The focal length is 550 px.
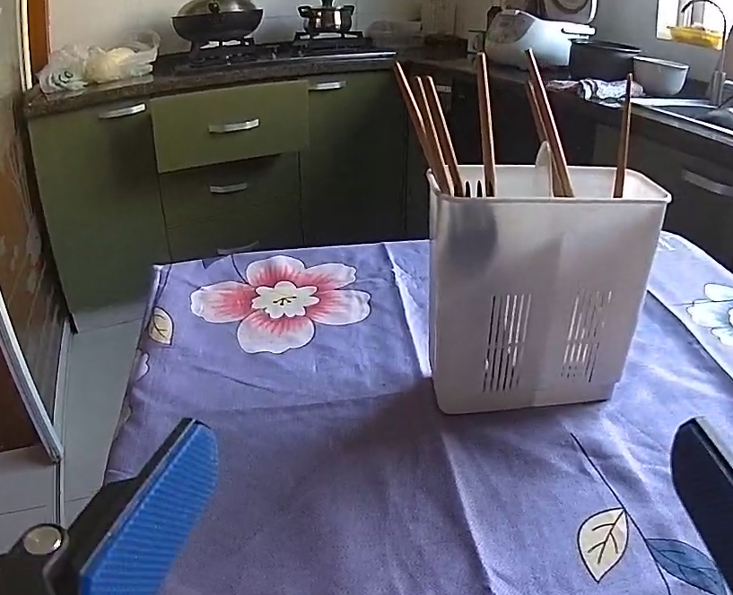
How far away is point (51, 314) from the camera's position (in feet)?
5.009

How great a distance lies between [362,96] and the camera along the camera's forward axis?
5.660ft

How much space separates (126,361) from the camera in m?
1.617

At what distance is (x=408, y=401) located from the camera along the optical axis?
38.0 centimetres

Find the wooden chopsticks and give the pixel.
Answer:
[487,125]

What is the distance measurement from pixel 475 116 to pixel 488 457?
1302 mm

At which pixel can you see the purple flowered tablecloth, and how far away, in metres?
[360, 546], 0.278 metres

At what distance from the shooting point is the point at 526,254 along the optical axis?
0.302 m

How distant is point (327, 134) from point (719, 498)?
1770 mm

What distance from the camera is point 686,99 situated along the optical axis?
46.67 inches

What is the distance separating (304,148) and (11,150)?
0.893m

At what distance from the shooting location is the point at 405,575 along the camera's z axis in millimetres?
260

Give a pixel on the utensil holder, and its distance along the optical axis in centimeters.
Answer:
(544,288), 31.4 centimeters

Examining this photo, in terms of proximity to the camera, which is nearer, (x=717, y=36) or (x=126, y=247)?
(x=717, y=36)

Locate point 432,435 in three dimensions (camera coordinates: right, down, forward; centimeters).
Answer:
(4.2, 9.1, 35.1)

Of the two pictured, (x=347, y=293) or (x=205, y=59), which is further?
(x=205, y=59)

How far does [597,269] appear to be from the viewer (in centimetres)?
30.9

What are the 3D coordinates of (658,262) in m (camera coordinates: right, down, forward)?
(0.325, -0.038, 0.555)

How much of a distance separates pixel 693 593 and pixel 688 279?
1.282 ft

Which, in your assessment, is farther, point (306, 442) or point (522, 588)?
point (306, 442)
